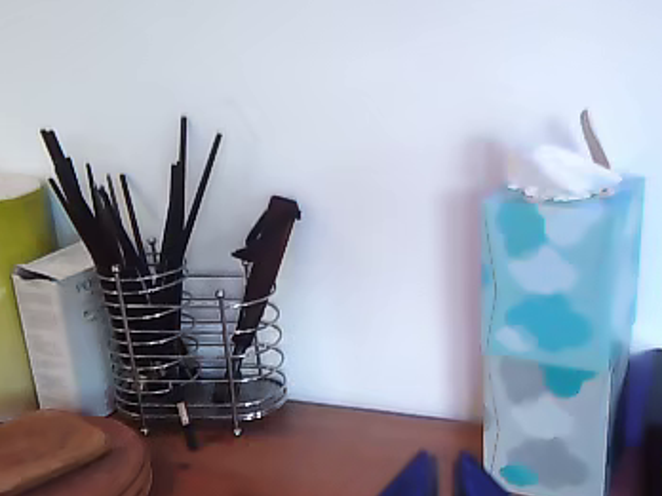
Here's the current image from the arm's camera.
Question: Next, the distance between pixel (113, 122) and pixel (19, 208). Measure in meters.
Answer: It comes to 0.115 m.

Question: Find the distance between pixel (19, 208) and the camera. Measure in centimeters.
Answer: 83.0 cm.

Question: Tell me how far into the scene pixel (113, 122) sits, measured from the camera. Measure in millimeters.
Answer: Looks like 843 mm.

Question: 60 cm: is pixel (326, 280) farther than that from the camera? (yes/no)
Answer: yes

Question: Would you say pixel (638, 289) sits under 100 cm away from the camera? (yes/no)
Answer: yes

